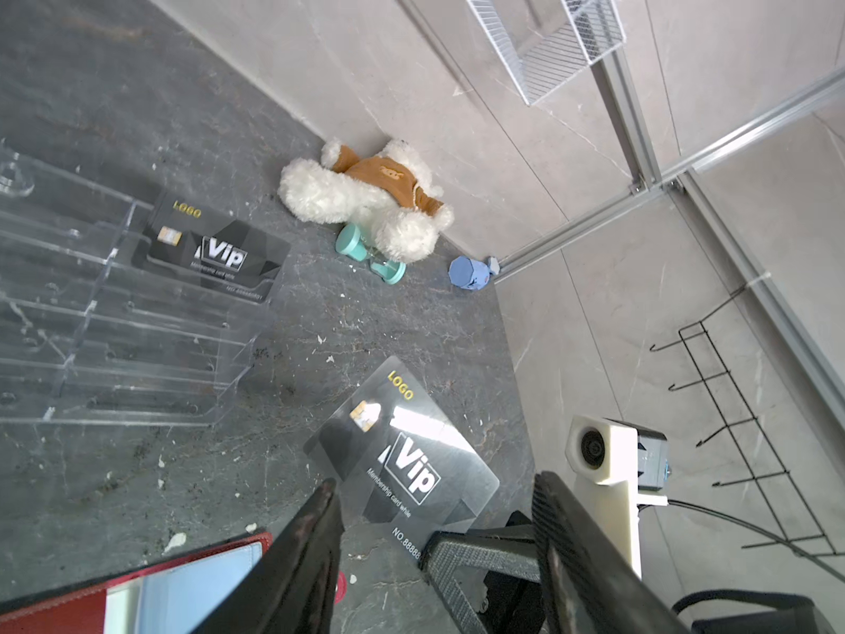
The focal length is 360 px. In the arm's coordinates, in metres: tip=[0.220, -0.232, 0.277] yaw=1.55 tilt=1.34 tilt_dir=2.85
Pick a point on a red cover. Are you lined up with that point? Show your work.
Red cover: pixel (70, 613)
Spot straight below the gripper: (118, 596)
Offset right in the image ~ -0.018 m
Offset up in the image ~ -0.008 m
Image right, in the arm's axes = (cos(yaw), sin(yaw)) = (cos(1.55), sin(1.55)) = (0.021, 1.000)
Image up, in the arm's axes = (-sin(yaw), cos(yaw)) = (-1.000, 0.021)
Move = offset right * image right + offset up * image up = -0.018 * (0.021, 1.000) + (-0.008) * (-1.000, 0.021) = (0.008, -0.018) m
Target = tip + move = (0.220, -0.232) + (0.008, -0.018) = (0.228, -0.250) m
Length of the move = sqrt(0.008**2 + (-0.018)**2) = 0.01970 m
Lined up (within 0.02 m)? 0.01970 < 0.02, so yes
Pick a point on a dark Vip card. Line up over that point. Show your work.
Dark Vip card: pixel (204, 243)
Spot straight below the gripper: (118, 596)
Offset right in the image ~ -0.067 m (as if seen from straight overhead; perspective puts the point's pixel right of the landing spot)
Offset up in the image ~ 0.172 m
Image right, in the arm's axes = (cos(yaw), sin(yaw)) = (cos(1.55), sin(1.55)) = (0.021, 1.000)
Image up, in the arm's axes = (-sin(yaw), cos(yaw)) = (-1.000, 0.021)
Move = offset right * image right + offset up * image up = -0.067 * (0.021, 1.000) + 0.172 * (-1.000, 0.021) = (-0.173, -0.063) m
Target = tip + move = (0.220, -0.232) + (-0.173, -0.063) = (0.047, -0.295) m
Length of the move = sqrt((-0.173)**2 + (-0.063)**2) = 0.184 m
Already lined up (within 0.02 m)? 0.184 >= 0.02, so no
